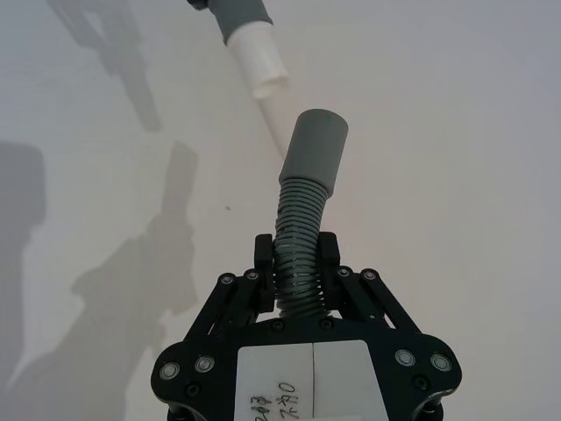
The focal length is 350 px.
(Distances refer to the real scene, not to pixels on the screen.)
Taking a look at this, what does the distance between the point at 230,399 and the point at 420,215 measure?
0.379 m

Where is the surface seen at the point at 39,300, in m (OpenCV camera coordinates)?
(-0.121, 0.045, 0.170)

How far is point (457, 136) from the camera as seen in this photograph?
1.272ft

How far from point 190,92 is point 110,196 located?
5.00 inches

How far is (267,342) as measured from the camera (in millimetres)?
111

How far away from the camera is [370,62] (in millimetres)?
424

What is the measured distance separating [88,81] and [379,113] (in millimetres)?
324

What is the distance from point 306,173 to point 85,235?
13.2 cm

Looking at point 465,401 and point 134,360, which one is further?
point 465,401

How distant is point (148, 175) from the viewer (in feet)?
0.782

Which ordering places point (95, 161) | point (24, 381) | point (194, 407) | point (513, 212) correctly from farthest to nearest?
1. point (513, 212)
2. point (95, 161)
3. point (24, 381)
4. point (194, 407)

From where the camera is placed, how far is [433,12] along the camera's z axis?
382mm

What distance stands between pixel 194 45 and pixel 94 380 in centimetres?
28.1

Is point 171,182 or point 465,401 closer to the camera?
point 171,182

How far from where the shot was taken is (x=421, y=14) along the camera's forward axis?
0.388m

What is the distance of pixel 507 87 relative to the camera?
0.363 metres

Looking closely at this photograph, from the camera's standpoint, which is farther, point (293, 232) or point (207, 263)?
point (207, 263)

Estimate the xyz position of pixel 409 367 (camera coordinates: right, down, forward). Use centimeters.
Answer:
(3.8, 4.7, 10.2)

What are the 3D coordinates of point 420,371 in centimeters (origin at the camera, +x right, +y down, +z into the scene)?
(4.1, 4.8, 10.1)

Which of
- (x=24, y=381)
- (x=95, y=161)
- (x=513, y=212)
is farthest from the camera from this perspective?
(x=513, y=212)

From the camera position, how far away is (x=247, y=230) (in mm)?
295

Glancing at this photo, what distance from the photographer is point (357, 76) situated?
0.434 m

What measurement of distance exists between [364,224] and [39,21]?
0.380 meters
